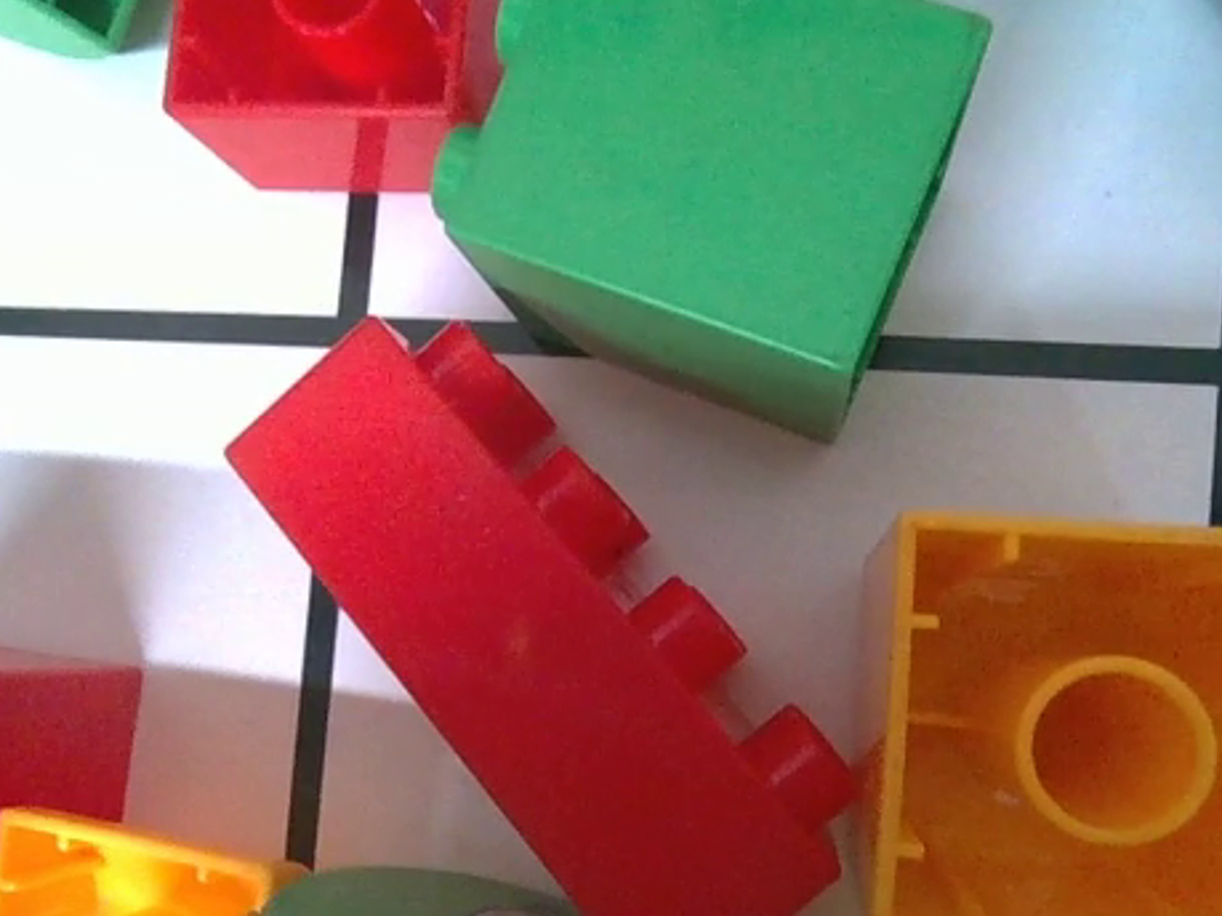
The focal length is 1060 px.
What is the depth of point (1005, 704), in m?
0.079
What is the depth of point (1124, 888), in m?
0.079
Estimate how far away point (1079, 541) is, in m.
0.073
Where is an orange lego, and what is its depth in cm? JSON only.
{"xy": [1122, 720], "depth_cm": 8.0}
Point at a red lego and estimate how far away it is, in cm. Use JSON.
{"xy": [419, 477], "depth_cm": 9.2}
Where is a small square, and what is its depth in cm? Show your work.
Location: (696, 179)
Edge pixels: (507, 77), (917, 235)
Size in pixels = √((917 − 507)² + (235 − 77)²) = 439 px
Physical size ≈ 3.8 cm
Distance from the camera = focal length × physical size ÷ size in pixels = 1060 × 3.8 ÷ 439 = 9.2 cm
